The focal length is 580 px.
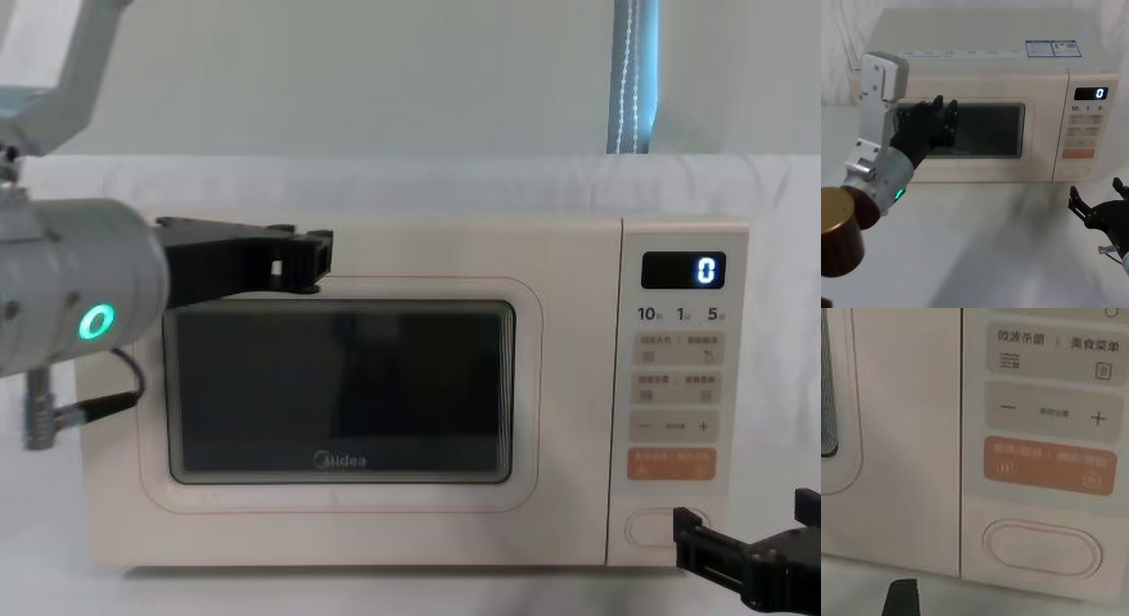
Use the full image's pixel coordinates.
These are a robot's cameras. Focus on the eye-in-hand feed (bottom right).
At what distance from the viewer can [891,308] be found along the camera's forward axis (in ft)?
0.798

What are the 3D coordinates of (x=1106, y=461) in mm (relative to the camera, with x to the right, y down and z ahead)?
(58, -1, 252)

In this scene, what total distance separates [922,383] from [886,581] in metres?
0.125

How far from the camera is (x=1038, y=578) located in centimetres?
29.5

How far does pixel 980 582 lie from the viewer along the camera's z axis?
329 mm

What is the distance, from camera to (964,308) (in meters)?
0.234

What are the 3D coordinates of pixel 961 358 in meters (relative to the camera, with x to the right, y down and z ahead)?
(-0.006, -0.045, 0.246)

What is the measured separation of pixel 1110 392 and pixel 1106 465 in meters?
0.035

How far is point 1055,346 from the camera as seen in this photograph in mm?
232

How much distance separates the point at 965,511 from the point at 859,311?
0.348ft

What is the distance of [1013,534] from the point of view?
0.284m

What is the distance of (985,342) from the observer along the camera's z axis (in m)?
0.239

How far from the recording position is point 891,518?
301mm

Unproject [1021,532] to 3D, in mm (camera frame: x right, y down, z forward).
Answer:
(23, 34, 283)

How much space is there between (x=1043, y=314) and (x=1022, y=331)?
0.011 m

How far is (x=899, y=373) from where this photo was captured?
257 mm

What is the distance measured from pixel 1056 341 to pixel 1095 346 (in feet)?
0.053
